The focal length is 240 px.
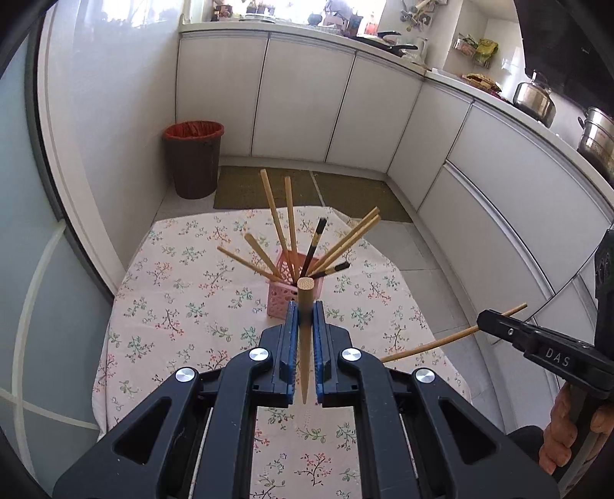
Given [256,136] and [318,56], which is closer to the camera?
[318,56]

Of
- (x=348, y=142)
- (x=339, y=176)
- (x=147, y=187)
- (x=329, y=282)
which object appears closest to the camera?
(x=329, y=282)

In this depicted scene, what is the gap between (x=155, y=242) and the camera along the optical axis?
1.446ft

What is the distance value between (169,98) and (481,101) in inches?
51.55

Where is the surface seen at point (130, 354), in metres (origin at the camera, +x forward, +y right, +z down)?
(0.277, -0.288, 0.169)

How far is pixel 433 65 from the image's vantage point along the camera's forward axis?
1.060m

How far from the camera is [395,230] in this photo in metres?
1.104

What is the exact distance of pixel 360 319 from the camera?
427 millimetres

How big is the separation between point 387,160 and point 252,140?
0.782 metres

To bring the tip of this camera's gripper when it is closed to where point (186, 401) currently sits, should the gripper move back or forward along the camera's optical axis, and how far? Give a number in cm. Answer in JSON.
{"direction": "back", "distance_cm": 8.2}

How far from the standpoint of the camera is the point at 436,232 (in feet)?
3.225

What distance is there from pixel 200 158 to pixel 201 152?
3.1 centimetres

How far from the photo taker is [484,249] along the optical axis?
70.7cm

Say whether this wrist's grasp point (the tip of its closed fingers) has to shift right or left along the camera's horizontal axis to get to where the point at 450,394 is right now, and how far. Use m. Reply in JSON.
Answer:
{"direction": "right", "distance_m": 0.043}

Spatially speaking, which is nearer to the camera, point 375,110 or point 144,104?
point 144,104

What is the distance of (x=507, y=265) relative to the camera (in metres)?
0.599

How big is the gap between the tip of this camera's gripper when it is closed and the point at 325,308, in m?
0.312

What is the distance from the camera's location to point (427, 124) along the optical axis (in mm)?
954

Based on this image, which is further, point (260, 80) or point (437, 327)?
point (260, 80)

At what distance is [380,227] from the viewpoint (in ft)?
3.581

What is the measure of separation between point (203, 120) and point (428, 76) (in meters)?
1.155

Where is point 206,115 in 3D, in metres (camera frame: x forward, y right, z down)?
(0.924, -0.480, -0.643)

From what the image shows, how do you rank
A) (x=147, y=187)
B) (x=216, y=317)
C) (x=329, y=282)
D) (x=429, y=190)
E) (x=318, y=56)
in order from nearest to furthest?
(x=216, y=317) → (x=329, y=282) → (x=147, y=187) → (x=318, y=56) → (x=429, y=190)

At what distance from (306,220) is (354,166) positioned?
34.86 inches

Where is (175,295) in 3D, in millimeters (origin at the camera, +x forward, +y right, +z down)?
(376, -239, 82)

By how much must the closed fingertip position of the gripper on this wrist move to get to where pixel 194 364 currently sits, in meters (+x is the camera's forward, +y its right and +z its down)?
(0.174, -0.173, 0.141)

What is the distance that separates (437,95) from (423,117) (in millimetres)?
155
